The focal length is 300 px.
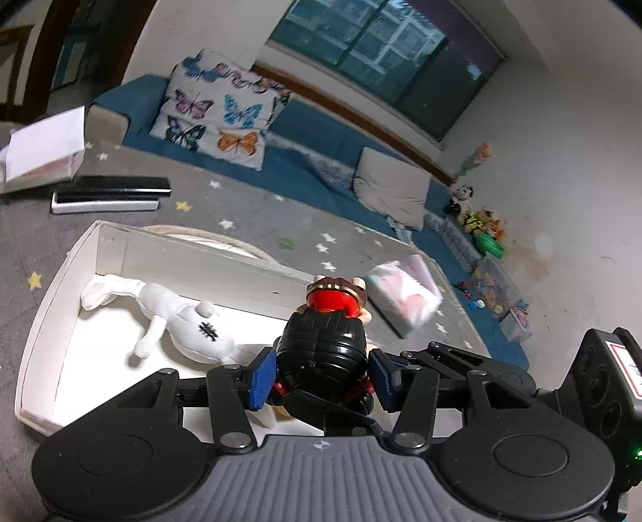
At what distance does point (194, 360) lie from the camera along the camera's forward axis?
0.255 m

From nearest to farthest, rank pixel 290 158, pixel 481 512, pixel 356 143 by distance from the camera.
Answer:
pixel 481 512, pixel 290 158, pixel 356 143

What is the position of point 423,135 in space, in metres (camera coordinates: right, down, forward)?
(0.990, -1.455, 2.589)

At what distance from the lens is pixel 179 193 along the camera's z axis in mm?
421

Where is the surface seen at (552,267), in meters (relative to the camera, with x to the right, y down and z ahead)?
(1.648, -0.109, 1.679)

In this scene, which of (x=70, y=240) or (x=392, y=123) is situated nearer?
(x=70, y=240)

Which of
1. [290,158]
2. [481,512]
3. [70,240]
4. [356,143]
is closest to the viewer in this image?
[481,512]

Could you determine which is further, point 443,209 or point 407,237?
point 443,209

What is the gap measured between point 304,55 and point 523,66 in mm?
2240

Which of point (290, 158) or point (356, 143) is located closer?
point (290, 158)

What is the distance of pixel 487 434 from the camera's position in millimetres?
58

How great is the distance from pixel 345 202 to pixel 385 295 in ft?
4.517

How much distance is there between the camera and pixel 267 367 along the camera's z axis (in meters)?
0.119

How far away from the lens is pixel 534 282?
1787 mm

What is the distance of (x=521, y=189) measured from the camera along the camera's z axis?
77.21 inches

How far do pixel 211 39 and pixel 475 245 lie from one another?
236.2 cm

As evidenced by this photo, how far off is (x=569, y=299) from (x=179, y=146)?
8.205 ft

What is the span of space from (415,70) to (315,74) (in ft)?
3.481

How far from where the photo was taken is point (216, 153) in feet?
4.244

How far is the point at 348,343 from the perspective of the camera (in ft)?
0.498

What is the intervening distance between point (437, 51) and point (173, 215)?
305.0 cm

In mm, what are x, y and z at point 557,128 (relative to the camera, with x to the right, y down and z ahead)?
(1963, -1290, 1662)

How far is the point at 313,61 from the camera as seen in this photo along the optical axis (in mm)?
1903
